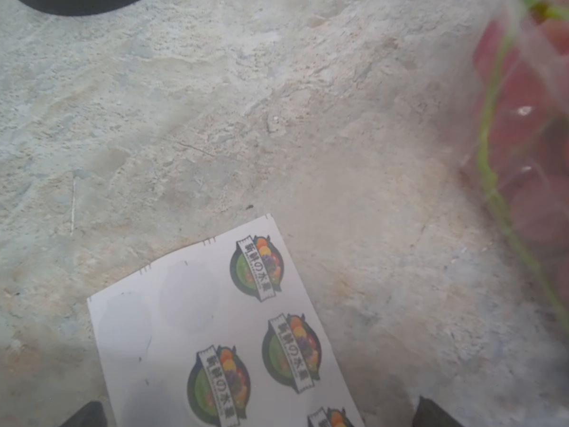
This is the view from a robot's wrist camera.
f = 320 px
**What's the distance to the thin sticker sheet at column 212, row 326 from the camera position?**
10.5cm

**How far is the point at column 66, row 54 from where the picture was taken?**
14.7cm

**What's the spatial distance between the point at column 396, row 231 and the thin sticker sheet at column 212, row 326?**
7.1cm

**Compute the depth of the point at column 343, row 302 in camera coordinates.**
10.8cm

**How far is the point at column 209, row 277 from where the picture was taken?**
11.1cm

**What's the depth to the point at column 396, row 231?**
11.6cm

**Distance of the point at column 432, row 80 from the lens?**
13.8cm

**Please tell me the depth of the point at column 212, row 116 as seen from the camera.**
13.4cm

